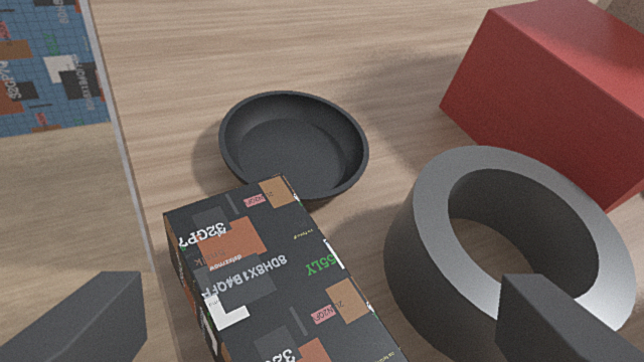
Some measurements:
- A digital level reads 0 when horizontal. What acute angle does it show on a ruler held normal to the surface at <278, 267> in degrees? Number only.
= 90
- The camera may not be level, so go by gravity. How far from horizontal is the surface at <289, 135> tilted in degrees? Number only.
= 0
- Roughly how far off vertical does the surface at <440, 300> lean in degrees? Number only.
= 0
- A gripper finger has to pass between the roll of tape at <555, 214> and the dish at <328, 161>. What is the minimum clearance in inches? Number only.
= 1
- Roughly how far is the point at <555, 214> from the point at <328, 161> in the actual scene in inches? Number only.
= 5
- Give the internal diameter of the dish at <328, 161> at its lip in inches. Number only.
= 3
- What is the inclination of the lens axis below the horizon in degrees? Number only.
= 49
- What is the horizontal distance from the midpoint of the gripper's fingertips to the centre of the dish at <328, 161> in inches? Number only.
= 6
